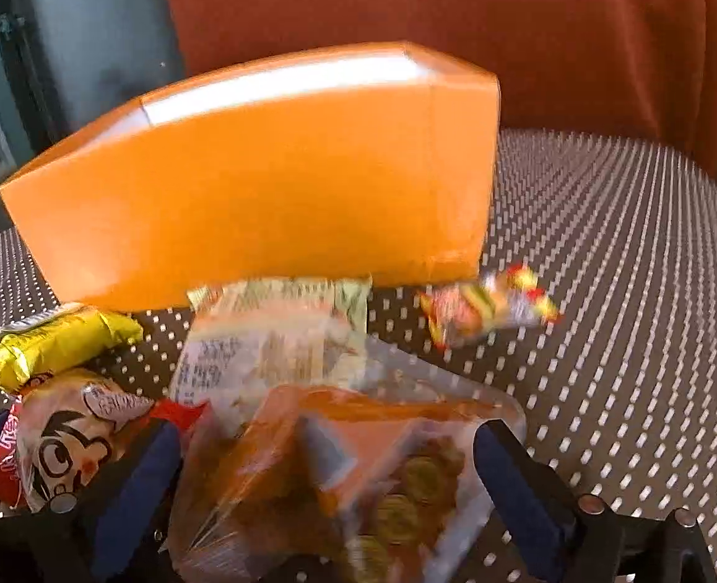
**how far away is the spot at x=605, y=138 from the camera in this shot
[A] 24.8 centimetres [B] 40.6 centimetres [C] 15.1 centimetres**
B

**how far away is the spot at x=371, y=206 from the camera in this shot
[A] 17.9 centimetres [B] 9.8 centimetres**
A

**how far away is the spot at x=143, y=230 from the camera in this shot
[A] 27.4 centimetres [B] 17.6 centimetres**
B

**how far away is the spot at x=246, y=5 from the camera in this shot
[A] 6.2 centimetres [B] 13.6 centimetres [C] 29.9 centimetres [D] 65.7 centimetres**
C

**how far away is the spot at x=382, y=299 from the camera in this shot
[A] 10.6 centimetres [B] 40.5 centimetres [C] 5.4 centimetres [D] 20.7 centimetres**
D

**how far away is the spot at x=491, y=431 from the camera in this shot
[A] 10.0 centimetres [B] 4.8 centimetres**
A

